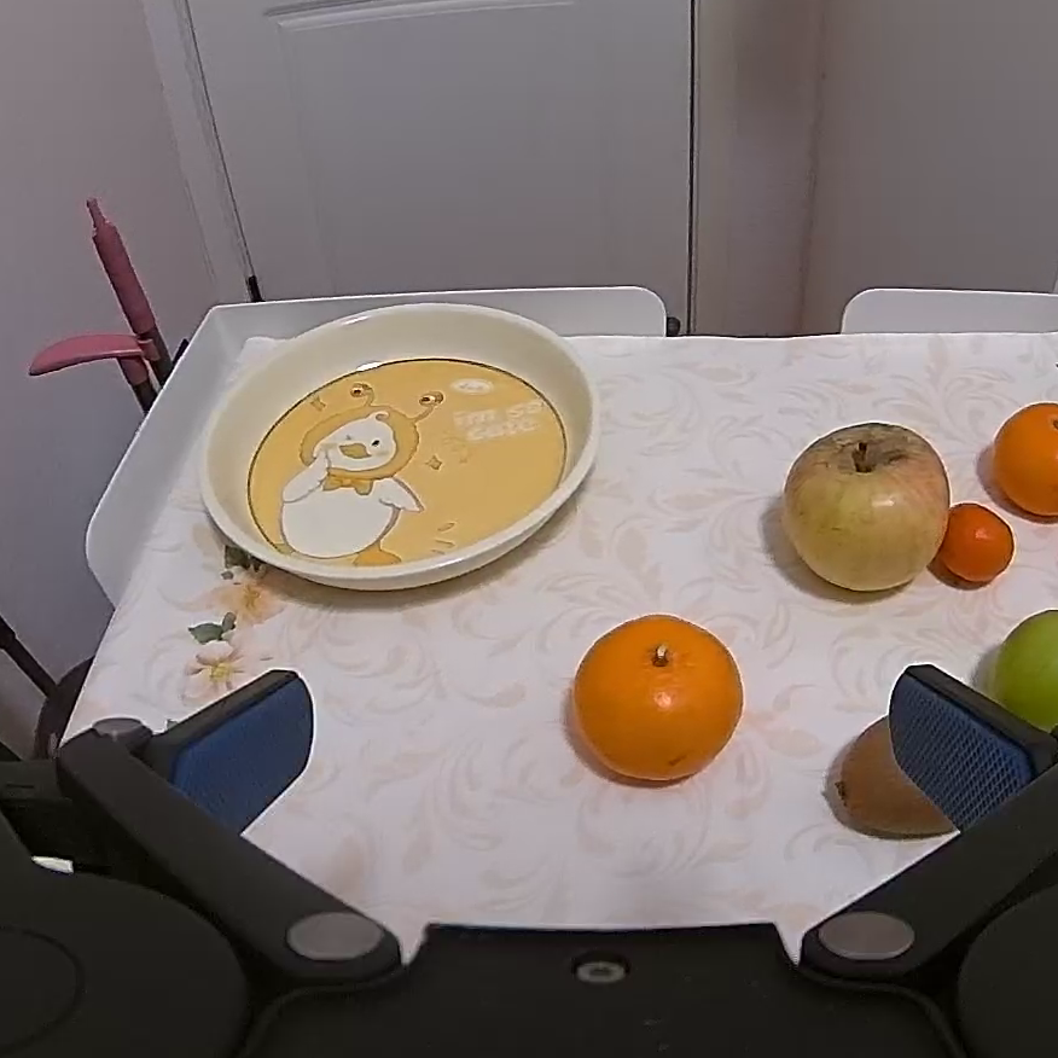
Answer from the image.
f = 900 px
**Question:** After swapping the large round orange near (657, 691) with the brown kiwi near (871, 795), is the large round orange near (657, 691) on the left or right side of the brown kiwi, as seen by the camera?
**Answer:** right

**Question:** With zero at the image's left edge, would a horizontal ruler reading at the large round orange near (657, 691) exceed one at the brown kiwi?
**Answer:** no

